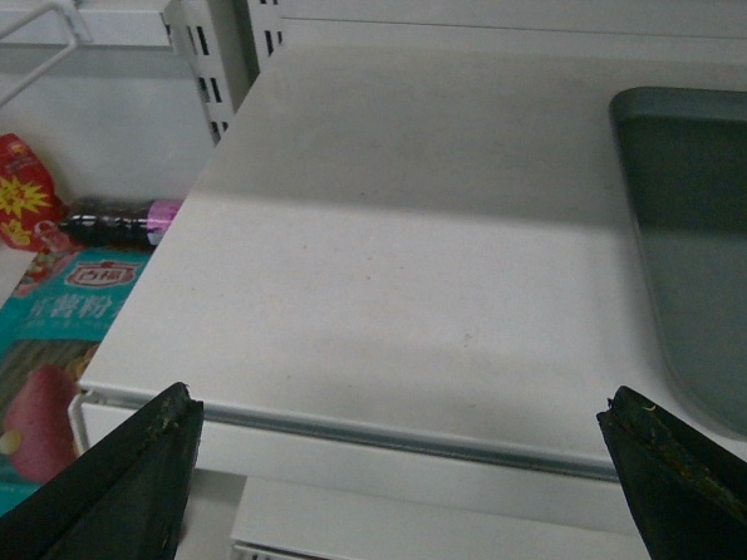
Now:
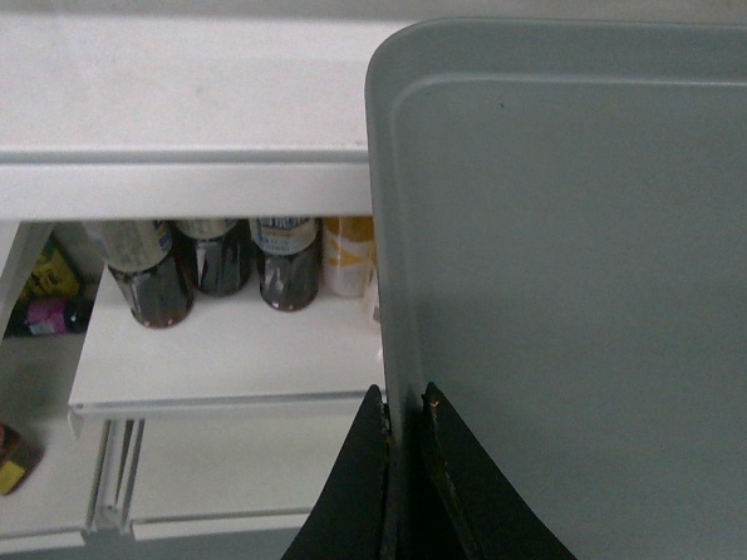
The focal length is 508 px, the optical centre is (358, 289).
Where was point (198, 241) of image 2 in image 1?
hidden
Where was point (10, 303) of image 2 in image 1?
hidden
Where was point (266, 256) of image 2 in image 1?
hidden
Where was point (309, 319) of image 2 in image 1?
hidden
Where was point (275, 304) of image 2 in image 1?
hidden
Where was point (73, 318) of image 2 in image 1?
hidden
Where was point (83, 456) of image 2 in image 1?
[218, 538]
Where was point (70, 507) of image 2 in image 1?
out of view
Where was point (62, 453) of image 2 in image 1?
[200, 531]
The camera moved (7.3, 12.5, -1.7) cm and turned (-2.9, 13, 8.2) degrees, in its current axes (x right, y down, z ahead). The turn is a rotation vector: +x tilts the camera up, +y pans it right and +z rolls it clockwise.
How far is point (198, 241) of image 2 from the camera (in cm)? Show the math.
In image 1: hidden, so can't triangulate
Depth by eye: about 46.9 cm
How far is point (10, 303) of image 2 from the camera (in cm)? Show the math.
In image 1: hidden, so can't triangulate
Depth by eye: about 49.9 cm
